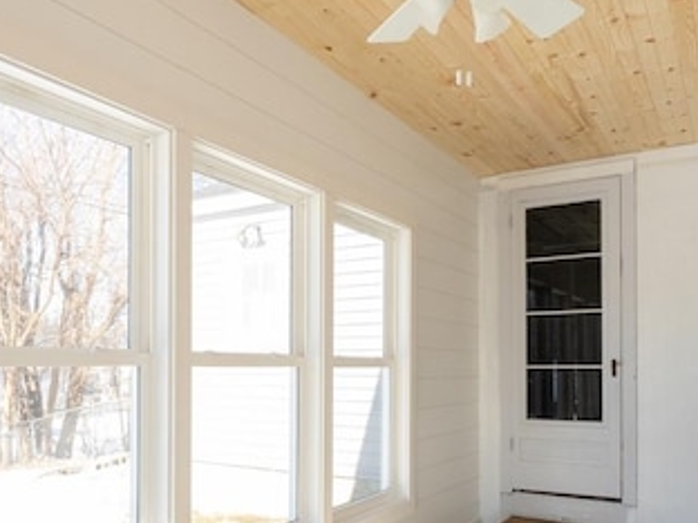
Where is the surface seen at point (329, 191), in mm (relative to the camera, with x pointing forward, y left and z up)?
(3146, 87, 309)

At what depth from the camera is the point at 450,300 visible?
173 inches

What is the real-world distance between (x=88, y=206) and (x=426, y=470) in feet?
8.67

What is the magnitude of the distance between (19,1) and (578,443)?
4.07 m

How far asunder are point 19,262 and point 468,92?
2.38 metres

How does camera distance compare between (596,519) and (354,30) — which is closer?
(354,30)

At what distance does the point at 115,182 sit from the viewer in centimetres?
222

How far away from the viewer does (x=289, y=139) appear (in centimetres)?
292

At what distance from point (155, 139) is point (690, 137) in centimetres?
341

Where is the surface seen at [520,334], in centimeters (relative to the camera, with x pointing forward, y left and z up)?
(477, -125, -55)

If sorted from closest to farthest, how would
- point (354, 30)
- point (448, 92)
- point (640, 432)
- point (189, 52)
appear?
point (189, 52)
point (354, 30)
point (448, 92)
point (640, 432)

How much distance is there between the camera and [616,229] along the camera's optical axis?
454 cm

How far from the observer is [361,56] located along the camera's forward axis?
312 cm

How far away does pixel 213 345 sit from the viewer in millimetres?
2589

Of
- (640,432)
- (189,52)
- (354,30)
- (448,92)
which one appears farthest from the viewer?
(640,432)

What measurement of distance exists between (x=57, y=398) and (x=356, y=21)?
6.11ft

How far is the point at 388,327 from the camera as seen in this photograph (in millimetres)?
3792

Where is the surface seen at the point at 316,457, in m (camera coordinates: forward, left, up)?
(2.92, 0.15, -0.90)

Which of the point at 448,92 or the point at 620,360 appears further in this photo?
the point at 620,360

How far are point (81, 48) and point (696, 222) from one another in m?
3.79

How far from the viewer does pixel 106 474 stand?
203 centimetres

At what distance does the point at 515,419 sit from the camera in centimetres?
467
